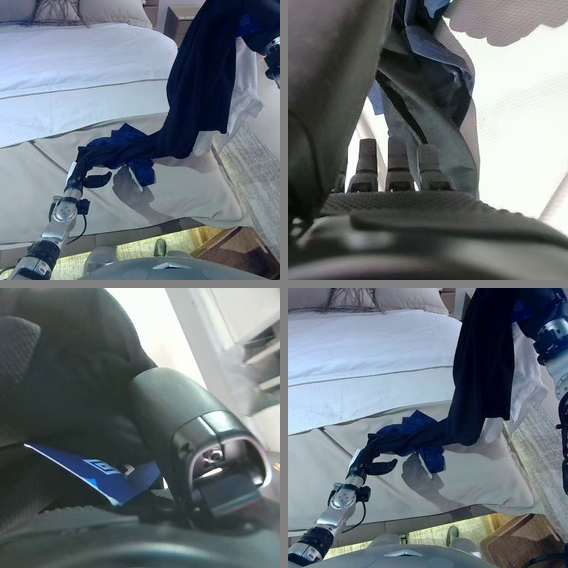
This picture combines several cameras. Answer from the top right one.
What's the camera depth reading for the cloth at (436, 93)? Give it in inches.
12.8 inches

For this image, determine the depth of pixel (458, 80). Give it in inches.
12.9 inches

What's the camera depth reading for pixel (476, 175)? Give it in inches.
13.3 inches

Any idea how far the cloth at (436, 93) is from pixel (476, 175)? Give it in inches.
4.5 inches

